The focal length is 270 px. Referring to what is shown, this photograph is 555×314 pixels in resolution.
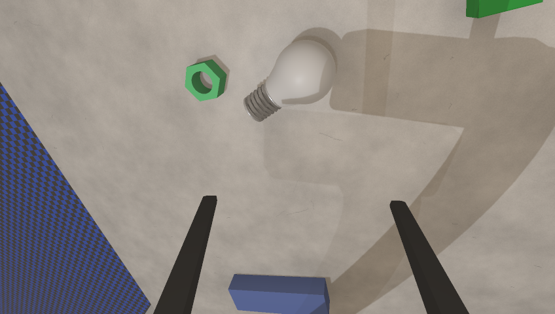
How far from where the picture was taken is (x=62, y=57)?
282mm

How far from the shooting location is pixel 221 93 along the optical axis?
0.840ft

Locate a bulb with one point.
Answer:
[294,80]

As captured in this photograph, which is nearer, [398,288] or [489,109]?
[489,109]

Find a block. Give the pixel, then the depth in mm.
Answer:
(280, 294), 361 mm

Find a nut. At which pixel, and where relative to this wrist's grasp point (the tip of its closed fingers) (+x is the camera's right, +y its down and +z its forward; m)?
(197,84), offset (-0.090, -0.092, 0.109)

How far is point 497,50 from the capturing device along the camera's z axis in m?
0.20

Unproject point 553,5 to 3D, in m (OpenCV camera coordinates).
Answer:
(0.185, -0.102, 0.180)

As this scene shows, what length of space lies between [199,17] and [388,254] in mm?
322

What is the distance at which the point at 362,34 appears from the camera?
21.3 cm

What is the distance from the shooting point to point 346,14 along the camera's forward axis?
208mm

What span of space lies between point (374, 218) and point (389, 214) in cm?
1.6

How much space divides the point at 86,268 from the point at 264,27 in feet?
9.03

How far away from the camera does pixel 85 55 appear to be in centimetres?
27.6

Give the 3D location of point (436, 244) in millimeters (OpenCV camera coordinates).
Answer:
(176, 98, 298)

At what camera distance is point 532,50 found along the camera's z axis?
19.5 centimetres

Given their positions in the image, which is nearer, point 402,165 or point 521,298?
point 402,165

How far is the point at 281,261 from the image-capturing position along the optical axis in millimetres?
368

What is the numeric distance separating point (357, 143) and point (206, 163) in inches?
6.62

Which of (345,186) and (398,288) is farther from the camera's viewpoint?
(398,288)
